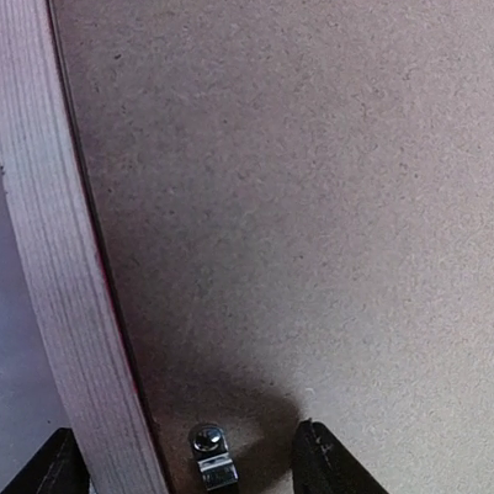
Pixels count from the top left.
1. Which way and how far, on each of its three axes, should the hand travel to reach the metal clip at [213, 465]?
right: 0.7 cm, down: 1.2 cm, forward: 0.2 cm
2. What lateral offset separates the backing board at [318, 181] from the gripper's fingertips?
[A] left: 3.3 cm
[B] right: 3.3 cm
B
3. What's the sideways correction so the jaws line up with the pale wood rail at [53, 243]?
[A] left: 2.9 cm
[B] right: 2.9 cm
A
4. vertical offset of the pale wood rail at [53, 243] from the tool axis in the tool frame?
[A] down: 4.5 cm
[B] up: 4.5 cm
B
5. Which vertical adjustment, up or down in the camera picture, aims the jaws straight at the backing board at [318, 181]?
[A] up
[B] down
A
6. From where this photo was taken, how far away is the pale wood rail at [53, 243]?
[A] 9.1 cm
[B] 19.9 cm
A
